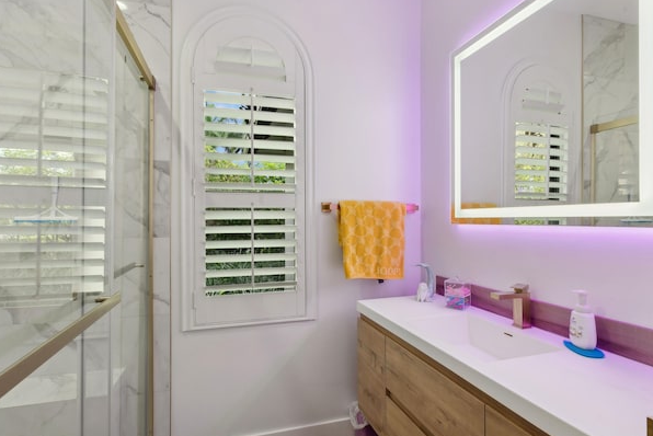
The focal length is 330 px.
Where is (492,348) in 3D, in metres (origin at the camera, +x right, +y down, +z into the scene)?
(0.64, 0.51, 1.27)

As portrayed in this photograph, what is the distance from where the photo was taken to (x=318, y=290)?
1.78 metres

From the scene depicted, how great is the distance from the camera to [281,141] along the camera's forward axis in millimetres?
1692

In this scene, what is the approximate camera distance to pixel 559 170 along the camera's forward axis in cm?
117

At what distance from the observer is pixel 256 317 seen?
1.67 m

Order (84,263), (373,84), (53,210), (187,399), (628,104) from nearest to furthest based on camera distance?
(53,210), (84,263), (628,104), (187,399), (373,84)

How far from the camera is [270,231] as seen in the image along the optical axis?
5.47 feet

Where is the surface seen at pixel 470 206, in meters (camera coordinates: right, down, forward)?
(0.68, -0.05, 1.57)

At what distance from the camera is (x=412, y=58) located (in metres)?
1.96

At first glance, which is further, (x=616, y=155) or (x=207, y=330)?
(x=207, y=330)

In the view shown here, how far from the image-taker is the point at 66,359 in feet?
2.29

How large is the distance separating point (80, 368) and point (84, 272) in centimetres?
24

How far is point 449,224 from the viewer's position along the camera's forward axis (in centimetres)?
171

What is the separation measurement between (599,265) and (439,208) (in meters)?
0.83

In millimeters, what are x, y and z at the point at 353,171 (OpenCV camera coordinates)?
(149, -260, 1833)

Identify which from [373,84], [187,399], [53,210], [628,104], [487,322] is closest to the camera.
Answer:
[53,210]

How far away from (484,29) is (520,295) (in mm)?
1156

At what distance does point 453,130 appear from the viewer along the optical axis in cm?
170

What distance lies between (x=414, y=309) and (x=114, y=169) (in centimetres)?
129

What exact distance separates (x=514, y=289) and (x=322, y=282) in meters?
0.91

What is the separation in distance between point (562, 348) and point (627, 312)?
0.66ft

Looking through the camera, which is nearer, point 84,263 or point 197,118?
point 84,263

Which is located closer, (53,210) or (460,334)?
(53,210)
